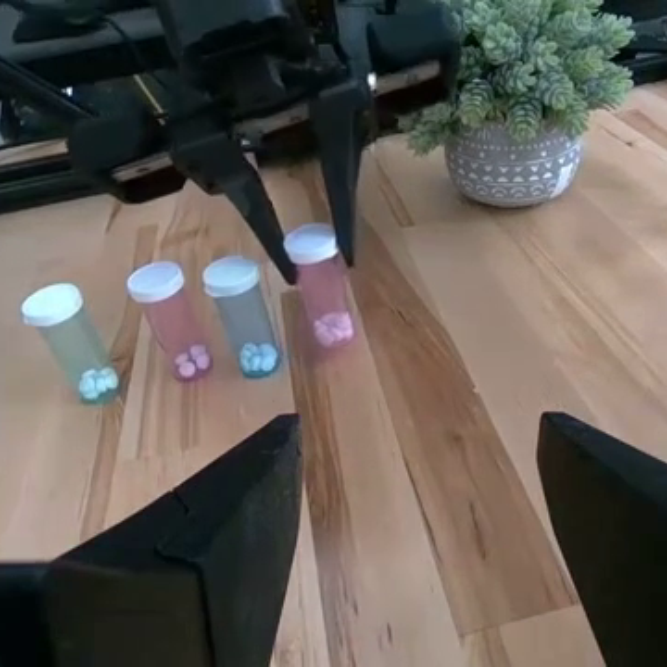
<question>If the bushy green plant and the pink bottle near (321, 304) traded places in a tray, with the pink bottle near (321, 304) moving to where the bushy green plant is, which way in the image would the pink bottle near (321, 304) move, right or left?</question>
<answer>right</answer>
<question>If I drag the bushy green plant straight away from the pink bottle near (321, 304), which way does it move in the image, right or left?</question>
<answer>right</answer>
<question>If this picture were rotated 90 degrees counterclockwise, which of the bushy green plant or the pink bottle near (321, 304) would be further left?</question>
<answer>the bushy green plant</answer>
